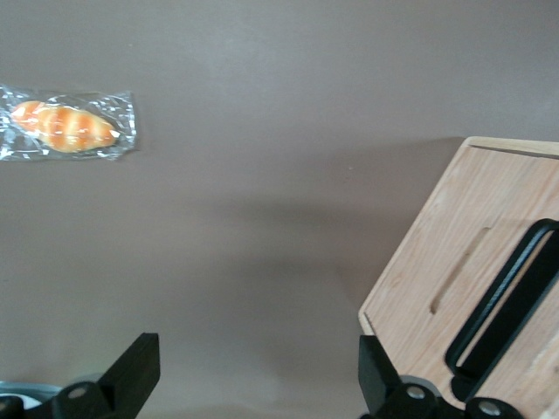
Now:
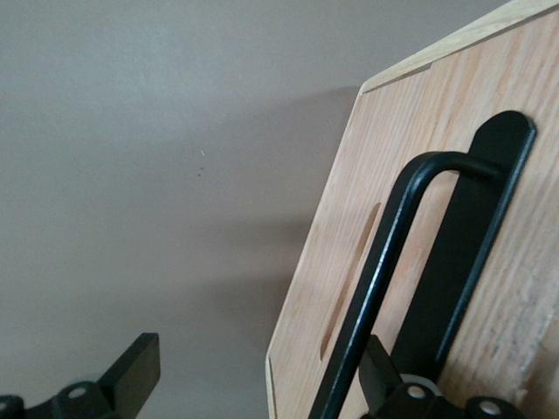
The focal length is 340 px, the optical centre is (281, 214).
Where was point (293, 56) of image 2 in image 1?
[423, 110]
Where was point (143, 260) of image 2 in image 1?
[293, 234]
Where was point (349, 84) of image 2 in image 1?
[457, 134]
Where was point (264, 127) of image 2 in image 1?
[393, 155]
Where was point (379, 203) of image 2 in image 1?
[487, 228]
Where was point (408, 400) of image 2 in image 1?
on the gripper
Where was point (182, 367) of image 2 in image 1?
[300, 310]
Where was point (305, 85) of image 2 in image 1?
[427, 131]
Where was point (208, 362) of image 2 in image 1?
[318, 310]
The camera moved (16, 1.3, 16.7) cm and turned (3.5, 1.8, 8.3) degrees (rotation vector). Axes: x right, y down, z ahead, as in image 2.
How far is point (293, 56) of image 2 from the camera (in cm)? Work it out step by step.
Same point in image 1: (423, 110)
Lens distortion: small
Without the rotation = (423, 110) rotated by (-3.5, -1.8, -8.3) degrees = (394, 115)
Parallax in x = 394 - 293 = 101 px
Pixels from centre = 394 - 281 = 113 px
Depth = (focal length * move right - pixels from centre * move ahead) / parallax = (340 * 16 - 113 * 16.7) / 101 = (5440 - 1887.1) / 101 = 3552.9 / 101 = 35.2 cm
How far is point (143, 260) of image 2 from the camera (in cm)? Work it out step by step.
Same point in image 1: (293, 234)
Lens distortion: small
Without the rotation = (293, 234) rotated by (-3.5, -1.8, -8.3) degrees = (287, 254)
Parallax in x = 287 - 143 = 144 px
Pixels from centre = 287 - 281 = 6 px
Depth = (focal length * move right - pixels from centre * move ahead) / parallax = (340 * 16 - 6 * 16.7) / 144 = (5440 - 100.2) / 144 = 5339.8 / 144 = 37.1 cm
